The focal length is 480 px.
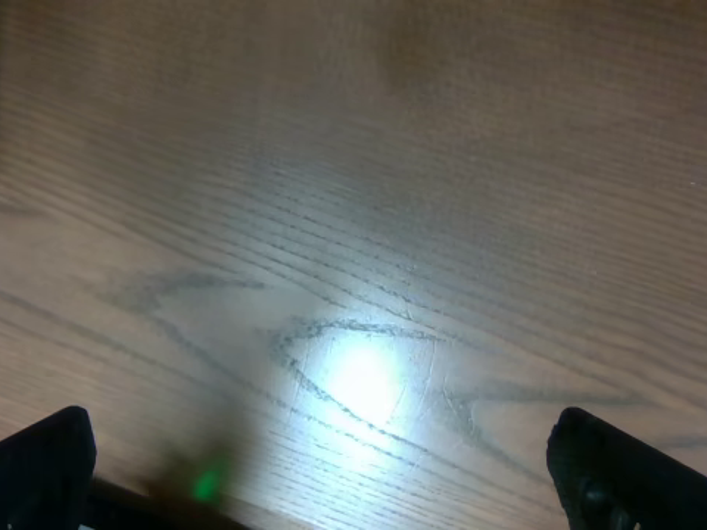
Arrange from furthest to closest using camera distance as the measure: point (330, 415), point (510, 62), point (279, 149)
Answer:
point (330, 415), point (279, 149), point (510, 62)

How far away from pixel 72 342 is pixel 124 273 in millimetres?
70

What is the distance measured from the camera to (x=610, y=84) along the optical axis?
0.755 ft

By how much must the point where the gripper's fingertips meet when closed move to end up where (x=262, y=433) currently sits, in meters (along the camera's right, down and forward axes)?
(-0.052, 0.078, 0.218)

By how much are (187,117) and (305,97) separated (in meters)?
0.07

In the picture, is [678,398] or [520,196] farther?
[678,398]

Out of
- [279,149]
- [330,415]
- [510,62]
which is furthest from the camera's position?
[330,415]

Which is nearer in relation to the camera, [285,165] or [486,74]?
[486,74]

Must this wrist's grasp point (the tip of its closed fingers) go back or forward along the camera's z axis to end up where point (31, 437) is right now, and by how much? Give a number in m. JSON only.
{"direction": "back", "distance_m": 0.020}

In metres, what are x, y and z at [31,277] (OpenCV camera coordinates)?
(-0.212, 0.008, 0.298)

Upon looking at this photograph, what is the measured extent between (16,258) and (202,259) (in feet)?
0.43

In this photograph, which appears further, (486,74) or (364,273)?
(364,273)

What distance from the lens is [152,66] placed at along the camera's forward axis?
0.819 ft

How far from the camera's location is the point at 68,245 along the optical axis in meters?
0.29

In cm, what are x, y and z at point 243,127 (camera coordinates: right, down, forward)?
(-6.0, -7.4, 25.4)

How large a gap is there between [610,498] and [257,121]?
0.747ft

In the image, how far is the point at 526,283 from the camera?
262mm

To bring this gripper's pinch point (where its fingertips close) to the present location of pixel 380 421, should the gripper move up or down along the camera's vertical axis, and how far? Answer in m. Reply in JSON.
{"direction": "down", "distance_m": 0.063}

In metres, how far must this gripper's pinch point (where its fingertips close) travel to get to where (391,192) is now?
0.18

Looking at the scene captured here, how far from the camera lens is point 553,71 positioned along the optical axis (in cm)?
23.1

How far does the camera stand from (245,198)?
266 mm

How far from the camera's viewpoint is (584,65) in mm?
229

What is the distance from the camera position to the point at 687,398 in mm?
271

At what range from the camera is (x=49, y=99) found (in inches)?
10.28

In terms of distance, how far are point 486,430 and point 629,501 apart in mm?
229

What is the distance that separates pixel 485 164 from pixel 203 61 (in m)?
0.16

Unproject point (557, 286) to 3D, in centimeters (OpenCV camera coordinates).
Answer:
(10.7, 1.1, 26.1)
